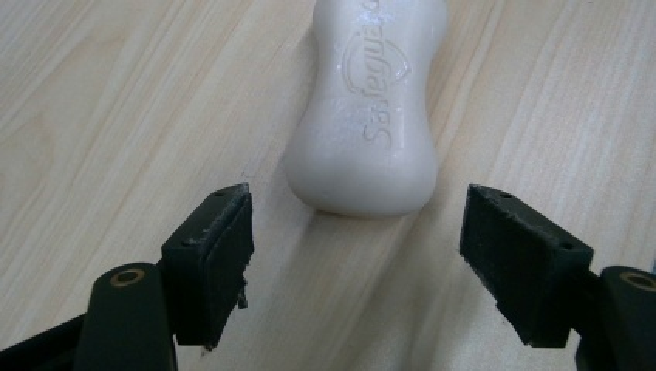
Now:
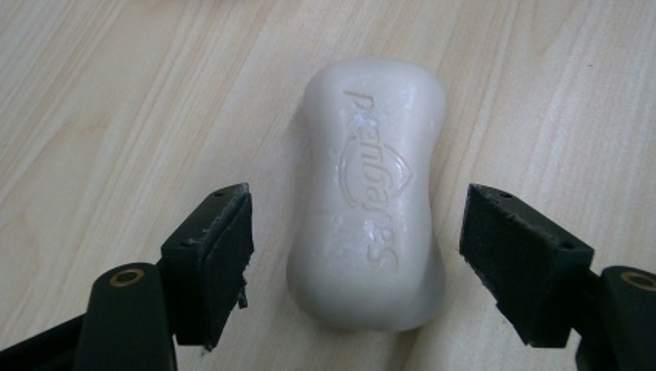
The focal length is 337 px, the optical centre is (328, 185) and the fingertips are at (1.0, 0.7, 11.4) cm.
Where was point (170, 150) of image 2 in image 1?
[184, 64]
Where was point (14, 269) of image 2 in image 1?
[29, 164]
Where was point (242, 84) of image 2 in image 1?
[256, 7]
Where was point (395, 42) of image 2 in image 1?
out of view
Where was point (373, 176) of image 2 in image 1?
[374, 66]
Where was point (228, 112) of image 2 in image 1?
[241, 31]
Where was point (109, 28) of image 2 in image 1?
out of view
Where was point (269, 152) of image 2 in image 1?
[278, 68]
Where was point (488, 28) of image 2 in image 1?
out of view
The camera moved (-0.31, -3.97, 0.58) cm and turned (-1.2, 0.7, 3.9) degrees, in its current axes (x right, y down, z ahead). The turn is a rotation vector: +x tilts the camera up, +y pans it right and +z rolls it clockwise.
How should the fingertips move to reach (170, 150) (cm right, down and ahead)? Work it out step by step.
Match in image 1: (184, 64)
Lens distortion: small
Without the rotation = (184, 64) rotated by (1.2, -0.7, -3.9) degrees = (170, 66)
Shift in y = 66 − 150 = -84 px
Pixels from centre = 66 − 185 = -119 px
Depth = (focal length × move down − pixels from centre × move ahead) / shift = (337 × (-3.97) − (-119) × 0.58) / (-84) = (-1337.89 − (-69.02)) / (-84) = -1268.87 / (-84) = 15.1 cm
Right of the camera = (x − centre x) × depth / focal length = (170 − 328) × 15.1 / 337 = -7.1 cm
Down from the camera = (y − centre y) × depth / focal length = (150 − 185) × 15.1 / 337 = -1.6 cm
From the fingertips = (right, down, depth) − fingertips = (-7.1, -1.6, 15.1) − (1.0, 0.7, 11.4) = (-8.1, -2.3, 3.7) cm
Between the fingers? no
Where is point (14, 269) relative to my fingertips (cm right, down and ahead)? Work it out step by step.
Match in image 1: (29, 164)
Lens distortion: small
Without the rotation = (29, 164) rotated by (1.2, -0.7, -3.9) degrees = (20, 177)
Shift in y = 177 − 269 = -92 px
Pixels from centre = 177 − 185 = -8 px
Depth = (focal length × move down − pixels from centre × move ahead) / shift = (337 × (-3.97) − (-8) × 0.58) / (-92) = (-1337.89 − (-4.64)) / (-92) = -1333.25 / (-92) = 14.5 cm
Right of the camera = (x − centre x) × depth / focal length = (14 − 328) × 14.5 / 337 = -13.5 cm
Down from the camera = (y − centre y) × depth / focal length = (269 − 185) × 14.5 / 337 = 3.6 cm
From the fingertips = (right, down, depth) − fingertips = (-13.5, 3.6, 14.5) − (1.0, 0.7, 11.4) = (-14.5, 2.9, 3.1) cm
Between the fingers? no
